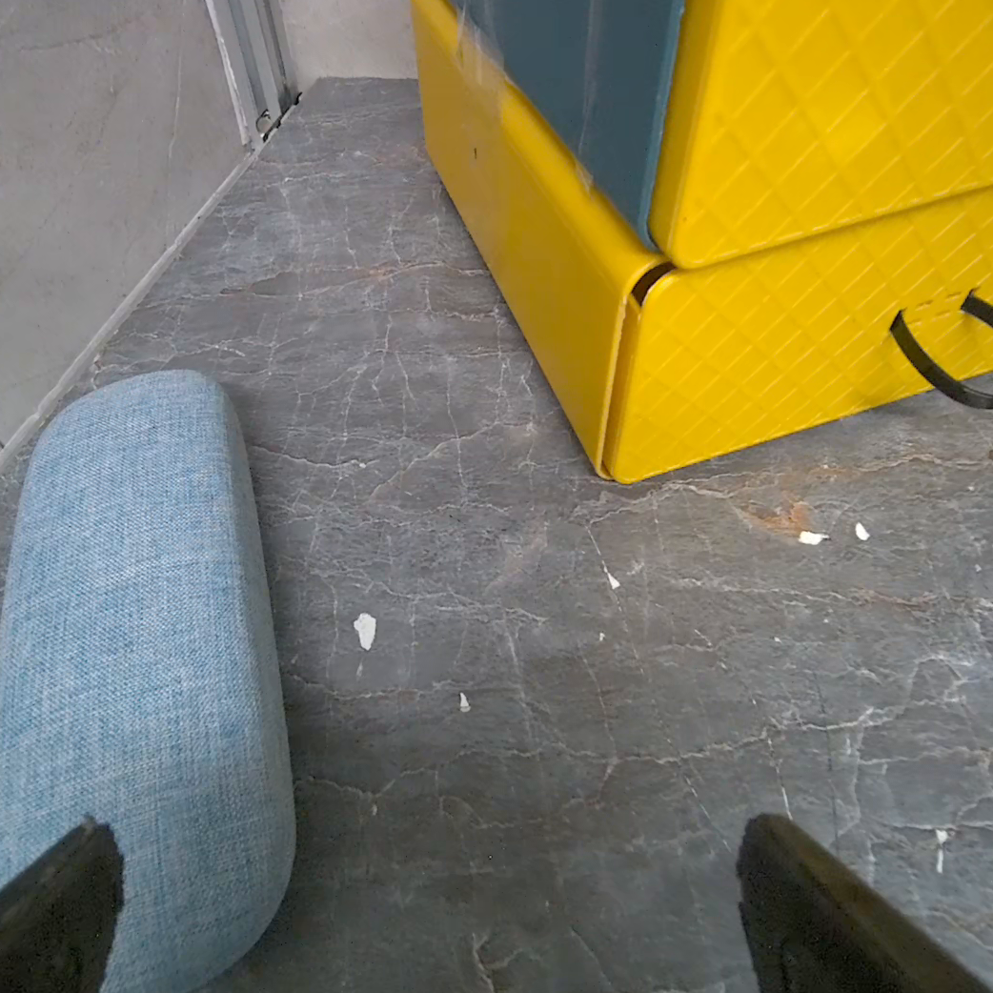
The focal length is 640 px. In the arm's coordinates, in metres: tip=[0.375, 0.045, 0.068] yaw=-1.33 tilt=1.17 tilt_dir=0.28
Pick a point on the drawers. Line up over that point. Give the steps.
Drawers: at (853, 152)
Where the gripper would land: (449, 929)
Error right in the picture ≈ 0.087 m
Error up in the picture ≈ 0.107 m
Picture right, in the arm's axes = (cos(yaw), sin(yaw)) = (cos(-1.33), sin(-1.33)) = (0.238, -0.971)
Picture up, in the arm's axes = (-sin(yaw), cos(yaw)) = (0.971, 0.238)
Move = error right × picture right + error up × picture up = 0.087 × (0.238, -0.971) + 0.107 × (0.971, 0.238) = (0.125, -0.059) m
New position = tip + move = (0.375, 0.045) + (0.125, -0.059) = (0.500, -0.014) m
Distance to move = √(0.125² + (-0.059)²) = 0.138 m
Lined up before moving (within 0.02 m)? 0.138 ≥ 0.02, so no
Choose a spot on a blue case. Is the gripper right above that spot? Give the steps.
Blue case: at (132, 647)
Where the gripper would land: (449, 929)
Error right in the picture ≈ -0.069 m
Error up in the picture ≈ 0.047 m
Picture right, in the arm's axes = (cos(yaw), sin(yaw)) = (cos(-1.33), sin(-1.33)) = (0.238, -0.971)
Picture up, in the arm's axes = (-sin(yaw), cos(yaw)) = (0.971, 0.238)
Move = error right × picture right + error up × picture up = -0.069 × (0.238, -0.971) + 0.047 × (0.971, 0.238) = (0.029, 0.078) m
New position = tip + move = (0.375, 0.045) + (0.029, 0.078) = (0.404, 0.123) m
Distance to move = √(0.029² + 0.078²) = 0.083 m
Lined up (within 0.02 m)? 0.083 ≥ 0.02, so no
